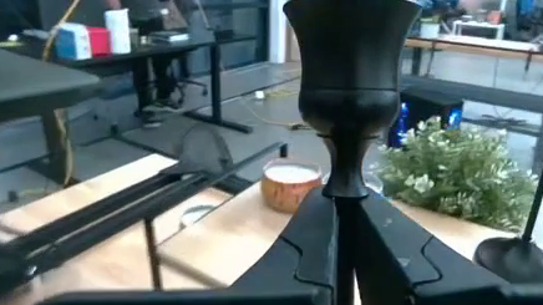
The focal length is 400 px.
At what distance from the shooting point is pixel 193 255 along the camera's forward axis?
345 mm

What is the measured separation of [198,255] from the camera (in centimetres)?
34.4

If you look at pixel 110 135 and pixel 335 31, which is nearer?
pixel 335 31

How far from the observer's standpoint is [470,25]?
278.5cm

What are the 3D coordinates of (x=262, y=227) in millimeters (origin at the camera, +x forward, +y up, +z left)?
(382, -69, 7)

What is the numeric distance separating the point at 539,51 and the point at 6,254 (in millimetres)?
2989

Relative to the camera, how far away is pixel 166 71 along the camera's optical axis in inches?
153.55

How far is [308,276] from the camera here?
0.199 ft

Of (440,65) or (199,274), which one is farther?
(440,65)

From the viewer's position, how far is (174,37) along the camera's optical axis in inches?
113.34

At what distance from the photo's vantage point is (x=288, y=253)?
6.9cm

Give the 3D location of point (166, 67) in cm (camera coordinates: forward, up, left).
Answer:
(389.3, 80.5, 98.3)

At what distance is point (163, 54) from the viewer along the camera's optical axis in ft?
8.601

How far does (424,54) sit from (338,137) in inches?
138.47

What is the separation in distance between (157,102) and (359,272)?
3.955 meters

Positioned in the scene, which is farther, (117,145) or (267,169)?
(117,145)

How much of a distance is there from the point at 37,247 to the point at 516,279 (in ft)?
1.863

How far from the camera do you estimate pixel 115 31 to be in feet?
7.303

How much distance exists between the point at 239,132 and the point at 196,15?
4.884 feet

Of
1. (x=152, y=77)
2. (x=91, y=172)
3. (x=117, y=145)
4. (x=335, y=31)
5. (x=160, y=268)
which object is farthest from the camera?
(x=152, y=77)

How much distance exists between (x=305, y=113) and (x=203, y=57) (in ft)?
14.787

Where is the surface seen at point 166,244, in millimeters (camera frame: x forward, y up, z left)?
(359, -78, 89)

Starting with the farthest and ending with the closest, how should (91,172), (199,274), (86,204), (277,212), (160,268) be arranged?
(91,172) → (86,204) → (277,212) → (160,268) → (199,274)
